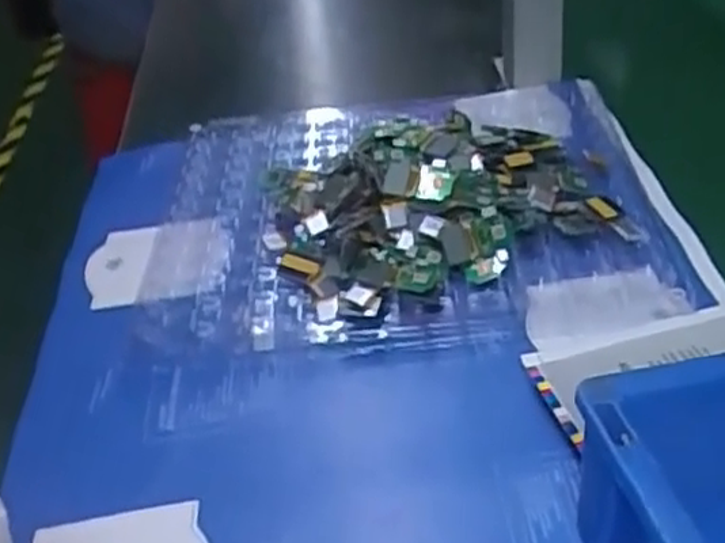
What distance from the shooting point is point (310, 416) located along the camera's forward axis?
437 mm

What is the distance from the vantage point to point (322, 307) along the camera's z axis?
1.594 ft

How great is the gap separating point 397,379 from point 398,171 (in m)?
0.139

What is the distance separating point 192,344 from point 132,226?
0.489ft

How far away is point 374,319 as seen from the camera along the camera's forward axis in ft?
1.536

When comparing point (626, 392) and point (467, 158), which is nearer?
point (626, 392)

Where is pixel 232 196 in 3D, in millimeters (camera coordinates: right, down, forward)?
(-84, -49, 594)

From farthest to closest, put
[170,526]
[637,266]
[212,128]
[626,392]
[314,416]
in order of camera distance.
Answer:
1. [212,128]
2. [637,266]
3. [314,416]
4. [170,526]
5. [626,392]

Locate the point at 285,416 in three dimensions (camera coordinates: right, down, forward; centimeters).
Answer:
(-3.7, 6.9, 44.0)

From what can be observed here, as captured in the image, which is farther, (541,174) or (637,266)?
(541,174)

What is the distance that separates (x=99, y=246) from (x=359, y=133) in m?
0.189

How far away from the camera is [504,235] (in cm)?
49.8

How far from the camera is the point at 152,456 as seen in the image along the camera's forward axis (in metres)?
0.453

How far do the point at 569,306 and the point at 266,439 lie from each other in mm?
171

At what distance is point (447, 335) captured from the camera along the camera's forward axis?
0.461 m

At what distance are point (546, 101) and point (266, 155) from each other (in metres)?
0.208

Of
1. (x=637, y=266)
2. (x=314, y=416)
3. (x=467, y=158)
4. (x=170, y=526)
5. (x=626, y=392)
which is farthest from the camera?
(x=467, y=158)

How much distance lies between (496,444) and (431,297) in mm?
105

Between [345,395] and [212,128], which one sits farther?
[212,128]

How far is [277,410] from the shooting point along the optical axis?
0.446 meters

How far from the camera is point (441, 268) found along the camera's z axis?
49.5 centimetres

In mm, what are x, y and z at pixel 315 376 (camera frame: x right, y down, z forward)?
(-24, 53, 464)

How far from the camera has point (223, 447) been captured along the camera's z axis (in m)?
0.430
